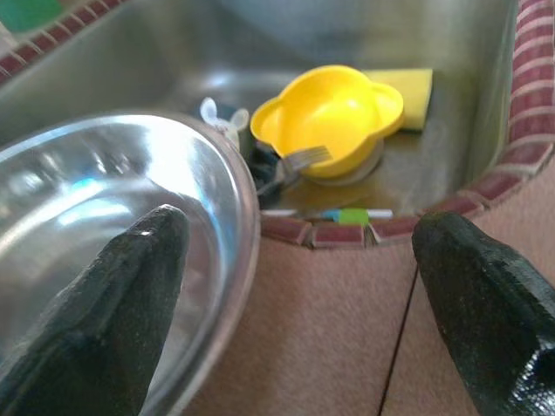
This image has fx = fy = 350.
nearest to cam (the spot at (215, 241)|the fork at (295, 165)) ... The spot at (215, 241).
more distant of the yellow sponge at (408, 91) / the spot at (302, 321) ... The yellow sponge at (408, 91).
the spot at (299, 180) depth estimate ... 35.5 cm.
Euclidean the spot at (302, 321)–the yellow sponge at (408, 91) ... 34.2 cm.
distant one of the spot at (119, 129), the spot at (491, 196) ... The spot at (119, 129).
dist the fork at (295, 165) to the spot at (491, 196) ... 21.7 cm.
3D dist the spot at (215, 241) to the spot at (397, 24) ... 33.7 cm.
